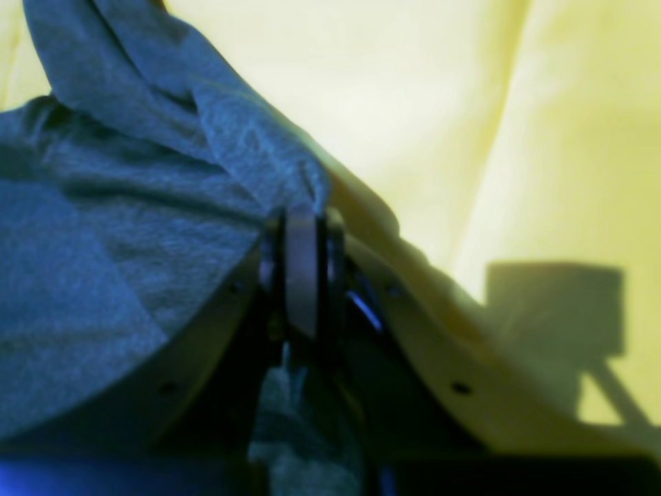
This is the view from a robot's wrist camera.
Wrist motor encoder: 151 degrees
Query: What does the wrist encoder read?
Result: 151 degrees
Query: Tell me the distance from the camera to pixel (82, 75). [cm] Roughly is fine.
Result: Around 16 cm.
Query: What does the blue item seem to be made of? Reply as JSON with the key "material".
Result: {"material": "fabric"}
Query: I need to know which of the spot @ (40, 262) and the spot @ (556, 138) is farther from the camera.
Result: The spot @ (40, 262).
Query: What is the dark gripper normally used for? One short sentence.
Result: It is used to grasp and hold objects.
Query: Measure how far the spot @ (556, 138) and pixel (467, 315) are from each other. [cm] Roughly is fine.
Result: Around 7 cm.
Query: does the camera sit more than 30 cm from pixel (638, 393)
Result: No.
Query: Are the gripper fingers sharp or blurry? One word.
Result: Blurry
